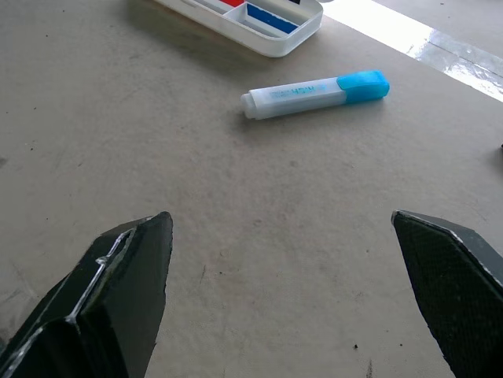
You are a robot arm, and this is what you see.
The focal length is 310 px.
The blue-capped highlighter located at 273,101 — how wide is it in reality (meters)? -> 0.020
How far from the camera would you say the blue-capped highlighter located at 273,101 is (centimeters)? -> 22.0
